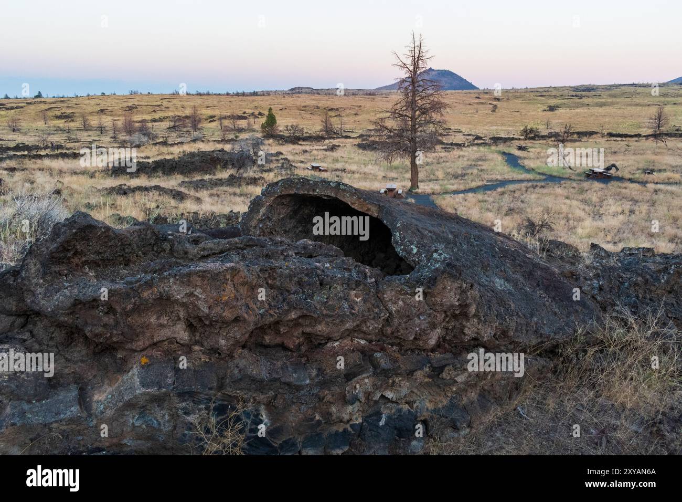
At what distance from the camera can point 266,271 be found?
11.3 ft

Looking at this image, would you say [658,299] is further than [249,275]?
Yes

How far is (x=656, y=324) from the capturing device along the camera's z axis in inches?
189

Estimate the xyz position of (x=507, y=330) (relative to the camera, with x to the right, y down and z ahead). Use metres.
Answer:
(1.42, 0.68, 3.95)

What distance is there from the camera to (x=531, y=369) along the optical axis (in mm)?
4242

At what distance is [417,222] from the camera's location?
453 cm

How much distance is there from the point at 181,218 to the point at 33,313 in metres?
8.97

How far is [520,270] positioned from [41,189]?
17016 millimetres

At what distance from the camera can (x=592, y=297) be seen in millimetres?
4988

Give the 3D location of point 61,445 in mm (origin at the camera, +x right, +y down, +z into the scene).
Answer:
(-1905, 1325, 3160)

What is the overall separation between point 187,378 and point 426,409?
190 centimetres

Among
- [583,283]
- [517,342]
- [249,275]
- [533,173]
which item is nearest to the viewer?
[249,275]

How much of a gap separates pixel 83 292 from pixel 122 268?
0.56 meters

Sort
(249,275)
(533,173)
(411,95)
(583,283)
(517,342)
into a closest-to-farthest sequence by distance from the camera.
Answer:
(249,275), (517,342), (583,283), (411,95), (533,173)

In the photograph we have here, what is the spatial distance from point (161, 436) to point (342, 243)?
2952mm

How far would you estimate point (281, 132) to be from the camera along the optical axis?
2253 inches

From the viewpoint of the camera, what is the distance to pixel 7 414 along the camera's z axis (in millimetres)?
3057

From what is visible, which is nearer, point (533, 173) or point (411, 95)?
point (411, 95)

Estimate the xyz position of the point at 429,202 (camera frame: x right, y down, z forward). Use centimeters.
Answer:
(421, -228, 2206)

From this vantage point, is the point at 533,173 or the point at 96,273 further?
the point at 533,173

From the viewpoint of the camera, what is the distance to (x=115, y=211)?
1334 cm

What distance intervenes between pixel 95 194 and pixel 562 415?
16822 mm

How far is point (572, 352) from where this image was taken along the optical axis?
14.5 ft
